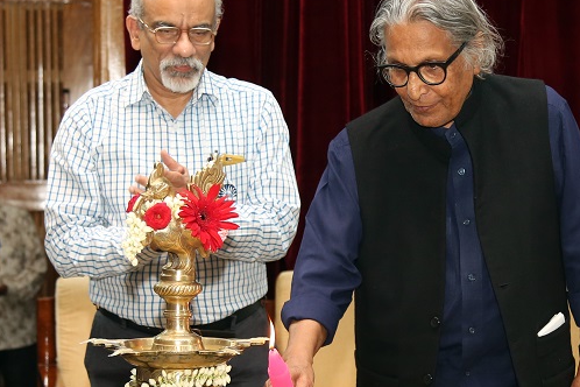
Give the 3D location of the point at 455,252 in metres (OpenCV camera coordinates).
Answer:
(0.31, 0.11, 2.23)

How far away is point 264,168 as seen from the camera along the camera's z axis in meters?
2.68

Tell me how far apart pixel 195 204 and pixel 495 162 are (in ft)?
2.07

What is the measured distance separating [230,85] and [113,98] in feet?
0.87

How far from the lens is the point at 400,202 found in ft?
7.37

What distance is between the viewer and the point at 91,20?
512 cm

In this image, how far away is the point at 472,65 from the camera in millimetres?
2238

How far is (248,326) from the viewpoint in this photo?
8.65 feet

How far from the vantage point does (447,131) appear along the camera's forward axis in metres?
2.29

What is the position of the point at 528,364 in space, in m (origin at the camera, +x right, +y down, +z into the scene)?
(0.43, 0.31, 2.17)

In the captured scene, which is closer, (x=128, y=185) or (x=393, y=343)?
(x=393, y=343)

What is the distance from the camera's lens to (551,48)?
4.62m

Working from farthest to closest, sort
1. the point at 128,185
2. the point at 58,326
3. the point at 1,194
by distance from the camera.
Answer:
the point at 1,194 → the point at 58,326 → the point at 128,185

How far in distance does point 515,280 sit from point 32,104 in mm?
3383

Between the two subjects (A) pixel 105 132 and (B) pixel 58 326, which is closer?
(A) pixel 105 132

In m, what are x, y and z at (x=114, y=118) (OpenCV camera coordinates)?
(-0.39, -0.17, 2.66)

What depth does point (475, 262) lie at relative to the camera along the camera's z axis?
2.21 metres

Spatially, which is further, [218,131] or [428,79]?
[218,131]

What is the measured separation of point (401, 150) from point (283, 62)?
7.71ft

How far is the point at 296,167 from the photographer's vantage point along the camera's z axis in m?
4.61

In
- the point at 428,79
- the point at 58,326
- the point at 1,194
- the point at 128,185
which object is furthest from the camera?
the point at 1,194

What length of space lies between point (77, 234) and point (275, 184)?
45 cm

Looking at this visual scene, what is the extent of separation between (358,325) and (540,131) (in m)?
0.51
